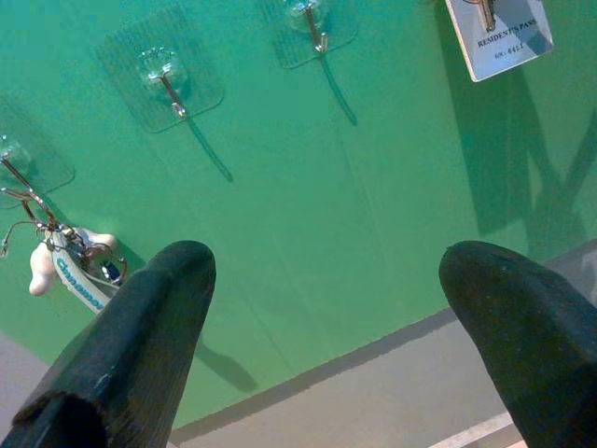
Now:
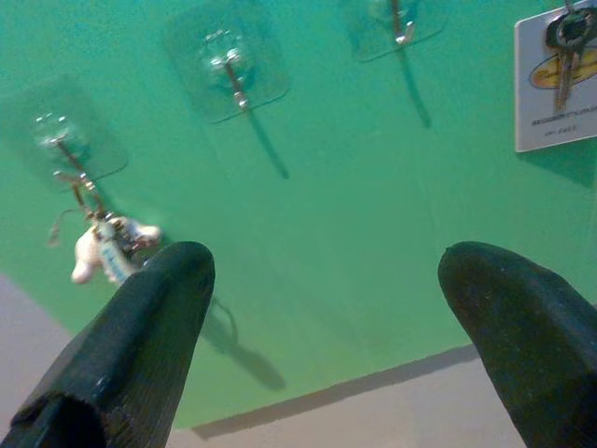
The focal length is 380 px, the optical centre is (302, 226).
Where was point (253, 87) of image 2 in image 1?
[190, 97]
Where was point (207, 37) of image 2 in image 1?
[143, 54]
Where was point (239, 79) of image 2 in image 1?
[176, 91]
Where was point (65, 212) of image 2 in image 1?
[14, 225]
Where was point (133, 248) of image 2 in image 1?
[89, 256]
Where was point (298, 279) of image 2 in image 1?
[252, 274]
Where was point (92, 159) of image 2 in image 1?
[39, 174]
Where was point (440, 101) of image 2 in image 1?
[362, 100]
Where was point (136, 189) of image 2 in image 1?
[86, 201]
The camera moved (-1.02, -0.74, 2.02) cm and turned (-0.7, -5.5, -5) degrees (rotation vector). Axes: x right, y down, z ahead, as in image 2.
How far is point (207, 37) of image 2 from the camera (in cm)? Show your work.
Same point in image 1: (143, 54)
Lens distortion: small
Corrected for the turn = (143, 54) rotated by (0.7, 5.5, 5) degrees = (199, 43)
Parallax in x = 199 - 207 = -8 px, too small to triangulate
Depth by eye ~ 17.3 cm
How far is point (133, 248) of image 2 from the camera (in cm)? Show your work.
Same point in image 1: (89, 256)
Lens distortion: small
Corrected for the turn = (89, 256) rotated by (0.7, 5.5, 5) degrees = (133, 234)
Parallax in y = 234 - 248 = -14 px
Pixels from centre = 234 - 226 = 8 px
Depth = (focal length * move down - pixels from centre * move ahead) / parallax = (380 * (-0.74) - 8 * 2.02) / (-14) = (-281.2 - 16.16) / (-14) = -297.36 / (-14) = 21.2 cm
